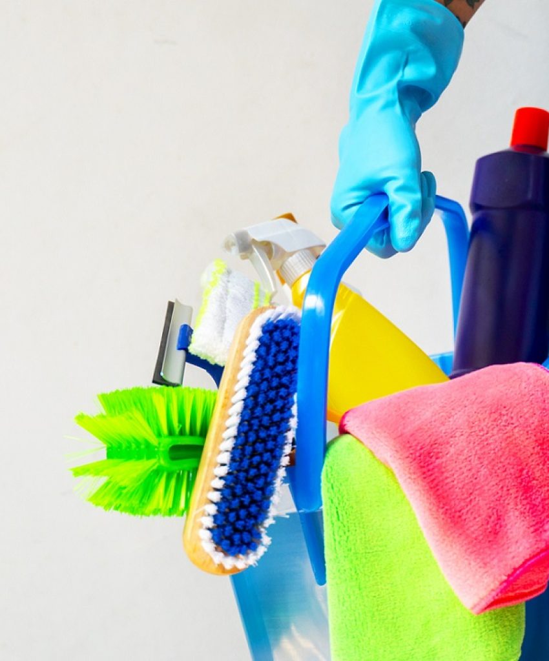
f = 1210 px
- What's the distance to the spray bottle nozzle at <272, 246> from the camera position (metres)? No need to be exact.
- The spray bottle nozzle at <272, 246> sits about 0.96 metres away.
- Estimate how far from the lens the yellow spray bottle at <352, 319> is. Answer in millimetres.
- I'd say 998 millimetres.
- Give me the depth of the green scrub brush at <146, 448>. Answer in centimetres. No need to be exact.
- It's roughly 81 centimetres from the lens.
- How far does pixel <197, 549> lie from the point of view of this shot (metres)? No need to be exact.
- Depth: 0.78 metres.
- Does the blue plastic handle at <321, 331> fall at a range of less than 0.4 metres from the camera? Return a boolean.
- False
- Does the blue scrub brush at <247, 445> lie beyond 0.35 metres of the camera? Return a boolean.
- True
